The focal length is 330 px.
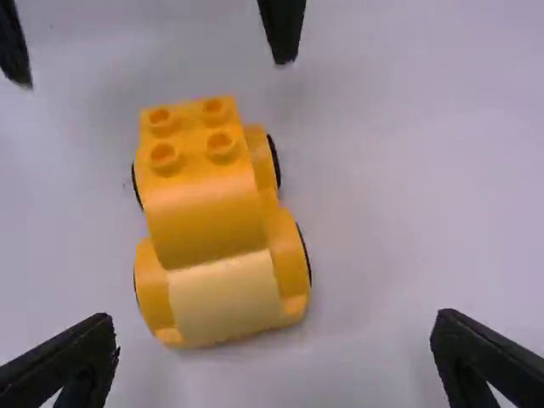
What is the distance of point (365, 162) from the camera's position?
0.564 ft

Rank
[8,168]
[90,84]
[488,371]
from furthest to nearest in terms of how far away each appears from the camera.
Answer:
[90,84] > [8,168] > [488,371]

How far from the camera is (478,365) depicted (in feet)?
0.242

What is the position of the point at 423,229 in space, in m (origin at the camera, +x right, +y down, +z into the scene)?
(0.067, 0.010, 0.148)

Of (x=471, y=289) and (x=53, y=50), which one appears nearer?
(x=471, y=289)

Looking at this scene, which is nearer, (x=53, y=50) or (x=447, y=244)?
(x=447, y=244)

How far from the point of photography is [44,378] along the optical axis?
6.7 centimetres

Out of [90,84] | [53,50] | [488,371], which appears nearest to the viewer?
[488,371]

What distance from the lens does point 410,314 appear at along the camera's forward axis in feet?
0.420

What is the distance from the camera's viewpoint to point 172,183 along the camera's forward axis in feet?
0.310

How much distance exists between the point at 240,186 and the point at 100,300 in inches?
3.39

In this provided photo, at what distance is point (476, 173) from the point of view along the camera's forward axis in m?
0.165

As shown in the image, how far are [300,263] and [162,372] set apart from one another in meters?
0.066

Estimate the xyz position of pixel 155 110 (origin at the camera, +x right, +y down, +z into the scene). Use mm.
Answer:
(-39, -33, 111)

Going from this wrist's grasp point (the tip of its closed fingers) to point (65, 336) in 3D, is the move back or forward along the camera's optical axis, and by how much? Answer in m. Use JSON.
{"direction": "back", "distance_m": 0.018}

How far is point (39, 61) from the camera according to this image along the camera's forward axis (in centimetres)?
23.9

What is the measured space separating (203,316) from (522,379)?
0.079 meters

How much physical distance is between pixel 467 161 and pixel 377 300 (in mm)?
92

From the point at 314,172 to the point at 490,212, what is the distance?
0.273 feet

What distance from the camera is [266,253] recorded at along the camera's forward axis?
102 mm

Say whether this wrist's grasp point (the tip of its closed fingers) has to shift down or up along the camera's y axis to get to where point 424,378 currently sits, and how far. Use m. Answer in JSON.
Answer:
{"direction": "down", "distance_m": 0.025}

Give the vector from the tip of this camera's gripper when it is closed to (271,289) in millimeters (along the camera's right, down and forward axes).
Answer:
(-1, -10, 7)

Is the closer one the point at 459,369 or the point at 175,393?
the point at 459,369

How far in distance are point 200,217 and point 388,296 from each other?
3.28 inches

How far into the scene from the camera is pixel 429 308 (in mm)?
129

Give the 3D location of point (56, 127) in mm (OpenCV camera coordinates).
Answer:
(-130, -48, 198)

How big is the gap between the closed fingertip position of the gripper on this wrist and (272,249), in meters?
0.024
